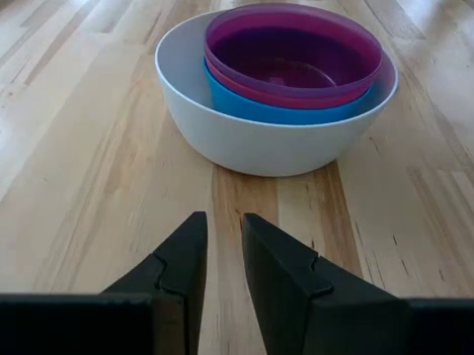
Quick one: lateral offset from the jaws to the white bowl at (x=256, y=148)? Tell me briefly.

Probably 0.9 inches right.

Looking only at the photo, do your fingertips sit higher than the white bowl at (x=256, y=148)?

No.

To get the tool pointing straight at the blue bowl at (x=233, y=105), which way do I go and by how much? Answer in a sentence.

You'd go 0.5 inches right and 1.1 inches up.

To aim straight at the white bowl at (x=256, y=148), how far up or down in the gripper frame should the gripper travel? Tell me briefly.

0.2 inches up relative to the gripper axis.

